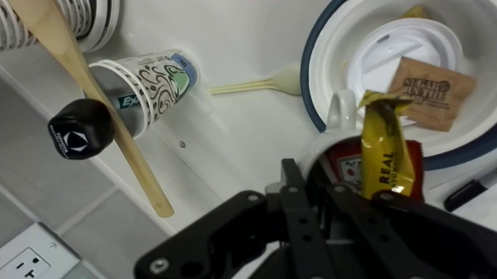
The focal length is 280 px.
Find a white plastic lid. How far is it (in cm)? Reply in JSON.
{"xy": [419, 43], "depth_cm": 24.7}
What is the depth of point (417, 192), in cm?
13.6
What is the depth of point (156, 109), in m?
0.308
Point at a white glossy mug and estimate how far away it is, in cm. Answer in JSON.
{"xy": [316, 146], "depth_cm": 16.2}
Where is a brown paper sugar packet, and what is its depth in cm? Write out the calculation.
Pixel: (433, 92)
Opposite edges: (419, 126), (438, 67)
Apparent span = sqrt((438 - 419)**2 + (126 - 67)**2) = 62 px
Real span ~ 5.3 cm
Distance from the camera = focal length * real span / apparent span = 280 * 5.3 / 62 = 23.9 cm
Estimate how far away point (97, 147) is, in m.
0.278
